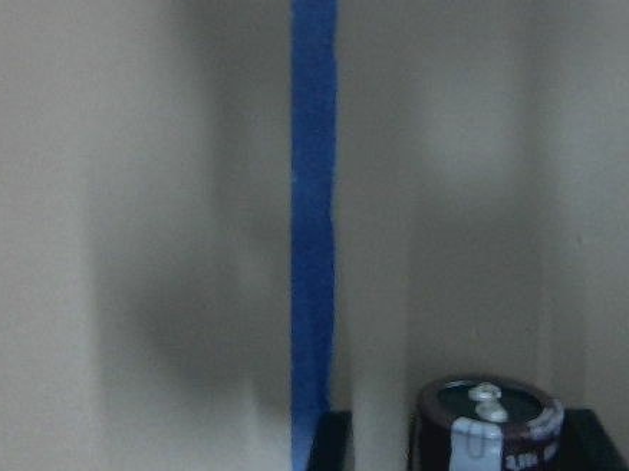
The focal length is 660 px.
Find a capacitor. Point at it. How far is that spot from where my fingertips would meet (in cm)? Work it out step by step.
Where the fingertips would meet: pixel (454, 447), depth ≈ 16.0 cm
Capacitor: pixel (487, 430), depth ≈ 12.3 cm
Ahead = object depth - fingertip depth = 12.3 - 16.0 = -3.7 cm
Right of the fingertips ≈ 0.3 cm
Down from the fingertips ≈ -1.7 cm
Straight-line distance = √(ahead² + right² + down²) = √((-3.7)² + 0.3² + (-1.7)²) = 4.1 cm
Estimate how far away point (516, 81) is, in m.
0.14
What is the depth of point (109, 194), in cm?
14.4
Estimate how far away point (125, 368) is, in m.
0.15
